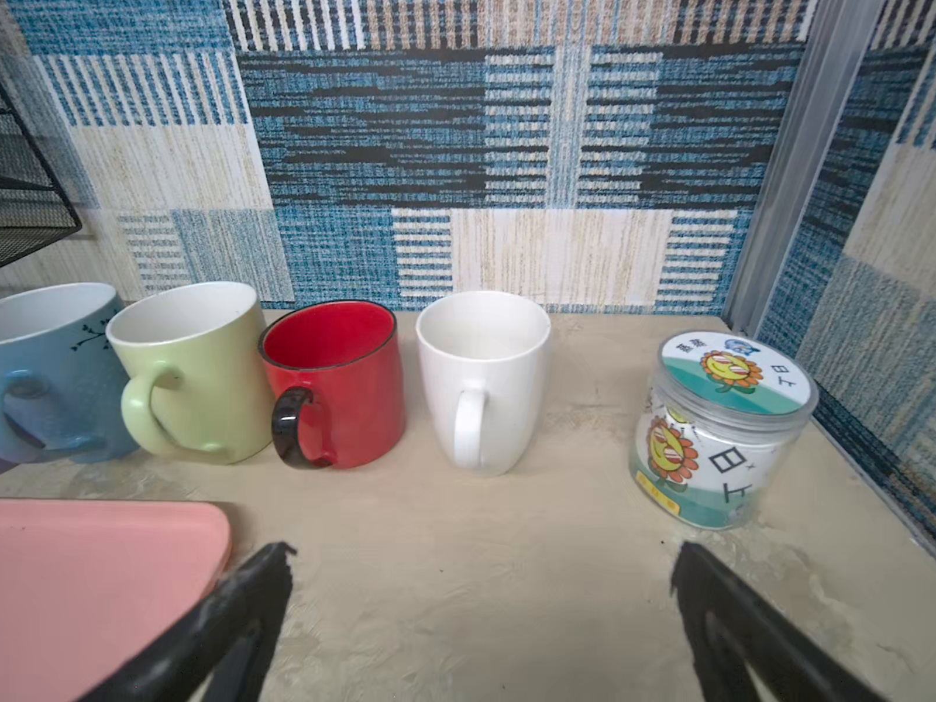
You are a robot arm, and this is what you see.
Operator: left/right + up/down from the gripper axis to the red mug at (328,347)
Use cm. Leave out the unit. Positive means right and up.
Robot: [-11.6, -5.0]
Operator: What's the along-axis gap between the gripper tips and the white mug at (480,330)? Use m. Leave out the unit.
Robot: 0.190
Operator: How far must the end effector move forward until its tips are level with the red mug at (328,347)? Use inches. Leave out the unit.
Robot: 8.3
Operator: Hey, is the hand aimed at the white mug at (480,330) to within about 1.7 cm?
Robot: no
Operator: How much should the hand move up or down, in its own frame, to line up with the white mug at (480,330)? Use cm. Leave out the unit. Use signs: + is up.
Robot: -2.8
